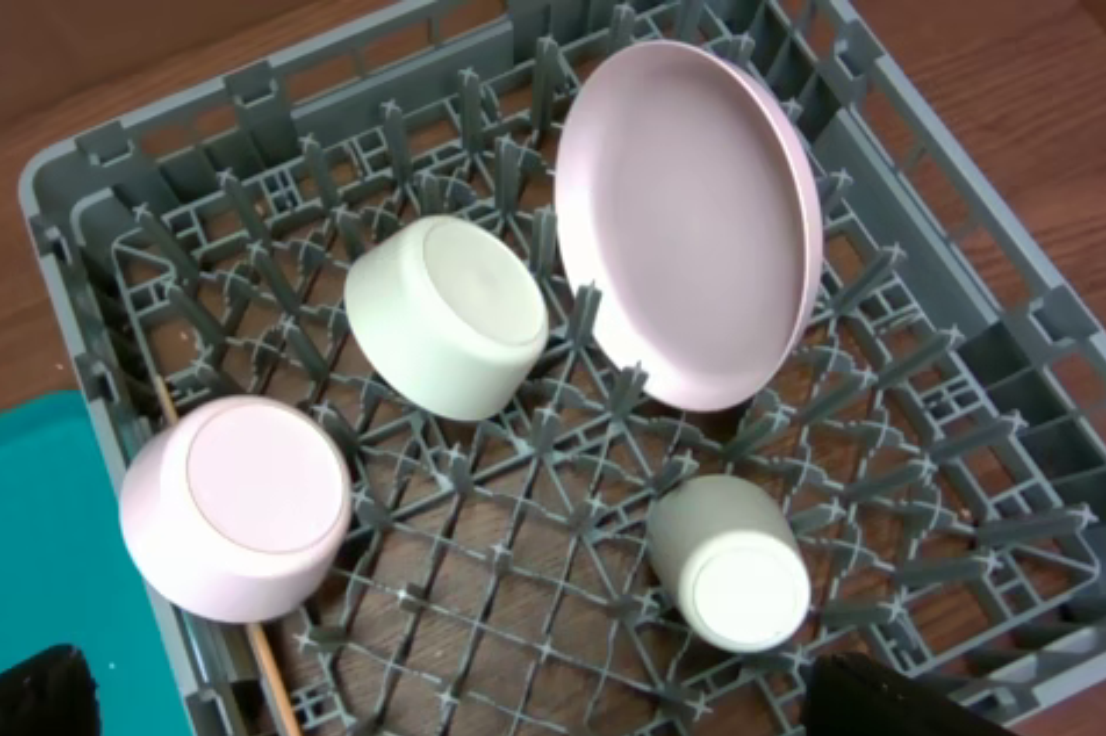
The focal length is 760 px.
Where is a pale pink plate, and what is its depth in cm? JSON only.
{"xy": [686, 198], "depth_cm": 38.1}
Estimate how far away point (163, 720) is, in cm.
44.3
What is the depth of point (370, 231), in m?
0.513
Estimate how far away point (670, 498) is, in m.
0.403
